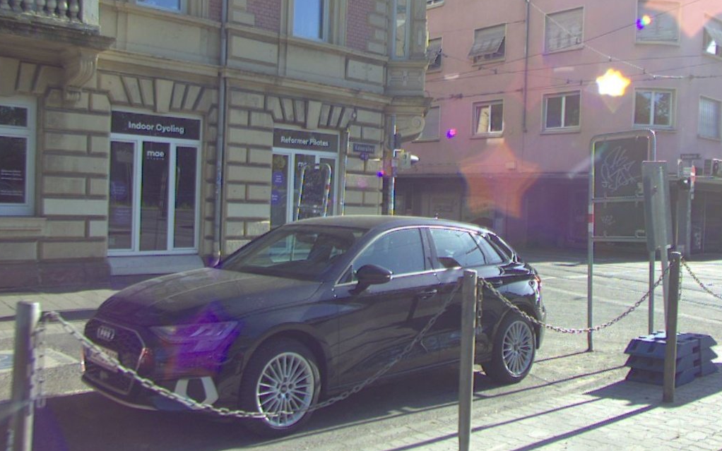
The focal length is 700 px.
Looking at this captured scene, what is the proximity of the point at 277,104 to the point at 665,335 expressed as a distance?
8.28m

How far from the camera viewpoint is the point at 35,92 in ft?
35.9

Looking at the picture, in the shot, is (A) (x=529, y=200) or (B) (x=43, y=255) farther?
(A) (x=529, y=200)

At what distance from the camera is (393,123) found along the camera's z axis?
51.8ft

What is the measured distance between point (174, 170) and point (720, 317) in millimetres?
9148

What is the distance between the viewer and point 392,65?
16420 mm

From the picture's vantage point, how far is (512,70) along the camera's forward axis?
30076mm

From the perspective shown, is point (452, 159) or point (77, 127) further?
point (452, 159)

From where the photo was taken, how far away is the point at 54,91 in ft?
36.2

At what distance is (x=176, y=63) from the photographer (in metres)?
12.4

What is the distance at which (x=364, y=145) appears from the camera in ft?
51.3

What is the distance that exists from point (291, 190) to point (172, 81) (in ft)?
11.4

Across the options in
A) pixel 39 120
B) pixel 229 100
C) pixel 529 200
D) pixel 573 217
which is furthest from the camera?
pixel 573 217

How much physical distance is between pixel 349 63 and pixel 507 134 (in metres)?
16.3

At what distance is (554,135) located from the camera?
28634 mm

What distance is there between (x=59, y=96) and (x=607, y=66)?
21568 millimetres

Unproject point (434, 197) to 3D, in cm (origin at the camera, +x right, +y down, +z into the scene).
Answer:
(336, -127, 3346)

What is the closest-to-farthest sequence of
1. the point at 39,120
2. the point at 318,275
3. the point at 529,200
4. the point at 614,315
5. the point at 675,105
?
the point at 318,275, the point at 614,315, the point at 39,120, the point at 675,105, the point at 529,200

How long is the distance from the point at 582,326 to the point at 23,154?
893cm

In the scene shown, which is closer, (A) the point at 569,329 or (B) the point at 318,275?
(B) the point at 318,275

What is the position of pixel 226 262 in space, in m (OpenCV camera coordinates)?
(-1.14, 0.31, 5.87)

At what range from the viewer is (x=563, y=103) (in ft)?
101

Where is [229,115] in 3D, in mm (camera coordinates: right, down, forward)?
(-2546, -2045, 13304)
